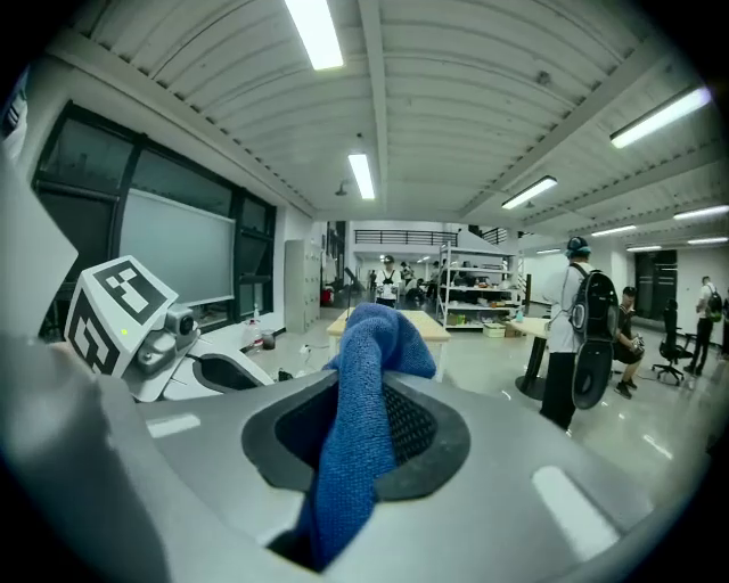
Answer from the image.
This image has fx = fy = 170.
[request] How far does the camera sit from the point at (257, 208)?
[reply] 271 centimetres
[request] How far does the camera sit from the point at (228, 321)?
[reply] 222 centimetres
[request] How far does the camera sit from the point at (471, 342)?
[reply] 285 centimetres
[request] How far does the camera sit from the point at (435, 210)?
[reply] 364 centimetres
